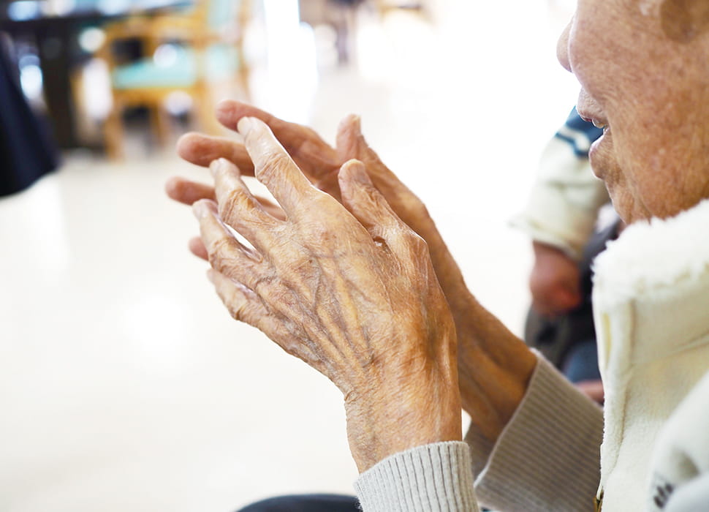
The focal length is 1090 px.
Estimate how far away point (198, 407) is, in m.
1.92
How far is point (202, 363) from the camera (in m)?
2.08
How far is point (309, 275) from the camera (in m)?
0.92
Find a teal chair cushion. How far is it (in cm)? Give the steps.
Pixel: (177, 69)
Edges: (113, 80), (237, 59)
Size in the image = √((237 - 113)² + (80 - 59)²) = 126 px
Physical size ≈ 43.0 cm
Distance = focal length · physical size / size in the image = 1090 · 43.0 / 126 = 372.0 cm
